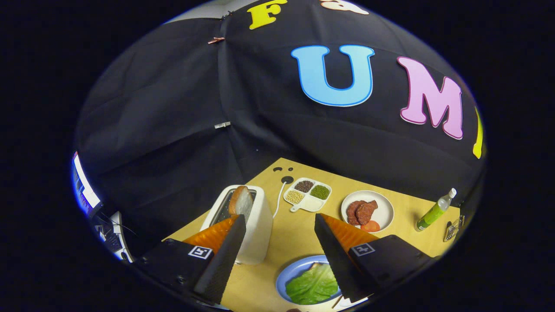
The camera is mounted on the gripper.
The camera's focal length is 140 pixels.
closest to lens, the bread slice or pixel 354,119 - The bread slice.
pixel 356,181 z-depth - 56.0 centimetres.
pixel 281,262 distance to camera - 29.1 centimetres.
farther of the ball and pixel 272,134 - Ball not visible.
the white toaster camera range - 26.8 centimetres.
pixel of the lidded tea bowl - Not in the image.
